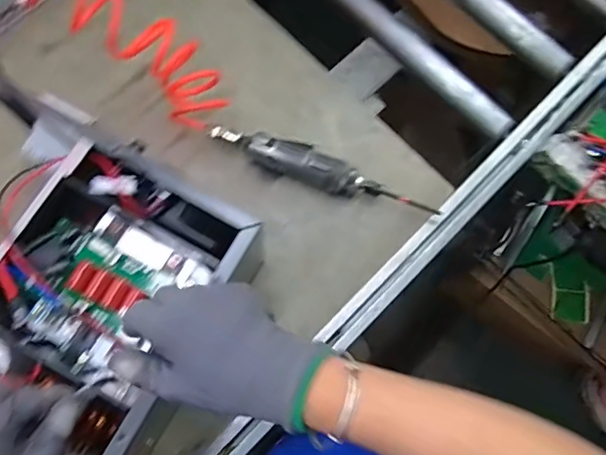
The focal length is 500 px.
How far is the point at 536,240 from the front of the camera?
1017 millimetres

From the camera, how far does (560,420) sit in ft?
4.402

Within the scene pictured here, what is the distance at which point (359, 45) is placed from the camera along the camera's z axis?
0.979m

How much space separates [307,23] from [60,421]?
0.778 metres

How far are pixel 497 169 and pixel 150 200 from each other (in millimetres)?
473

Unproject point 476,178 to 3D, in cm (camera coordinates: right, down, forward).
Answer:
(24.2, -6.7, 69.2)

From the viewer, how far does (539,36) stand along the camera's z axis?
2.512ft

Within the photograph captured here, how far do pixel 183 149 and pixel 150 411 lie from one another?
36.9cm

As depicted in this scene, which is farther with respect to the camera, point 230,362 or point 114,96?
point 114,96

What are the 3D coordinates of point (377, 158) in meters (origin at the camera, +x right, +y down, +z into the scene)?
(0.102, -0.094, 0.688)

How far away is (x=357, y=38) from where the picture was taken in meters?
0.961

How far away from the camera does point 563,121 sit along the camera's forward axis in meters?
0.719

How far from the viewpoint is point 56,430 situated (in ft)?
1.291

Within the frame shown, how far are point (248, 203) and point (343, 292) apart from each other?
169 millimetres

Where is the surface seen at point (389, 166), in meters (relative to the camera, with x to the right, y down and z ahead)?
(0.119, -0.083, 0.688)

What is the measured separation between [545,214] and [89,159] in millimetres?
896

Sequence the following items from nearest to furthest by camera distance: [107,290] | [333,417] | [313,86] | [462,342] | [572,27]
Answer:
1. [333,417]
2. [107,290]
3. [313,86]
4. [572,27]
5. [462,342]

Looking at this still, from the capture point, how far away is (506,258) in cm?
104.2

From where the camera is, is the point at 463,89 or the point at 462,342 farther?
the point at 462,342

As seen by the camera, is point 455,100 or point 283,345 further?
point 455,100

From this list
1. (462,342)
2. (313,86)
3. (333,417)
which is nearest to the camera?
(333,417)

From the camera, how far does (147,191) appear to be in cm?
46.5

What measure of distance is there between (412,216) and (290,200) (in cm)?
16.3
